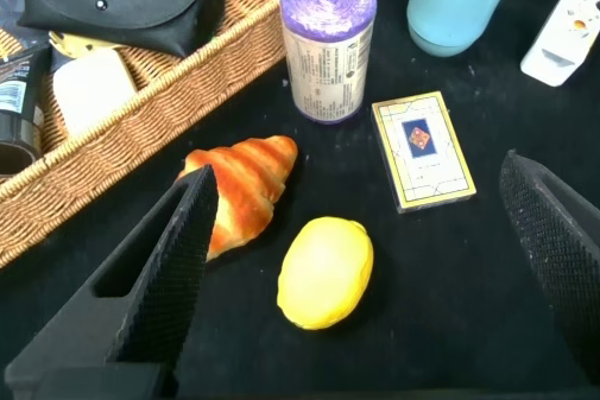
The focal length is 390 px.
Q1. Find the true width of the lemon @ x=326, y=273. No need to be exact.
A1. 6 centimetres.

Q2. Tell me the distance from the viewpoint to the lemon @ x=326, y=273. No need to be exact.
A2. 25 centimetres.

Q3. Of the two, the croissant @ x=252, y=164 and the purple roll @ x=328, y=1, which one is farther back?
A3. The croissant.

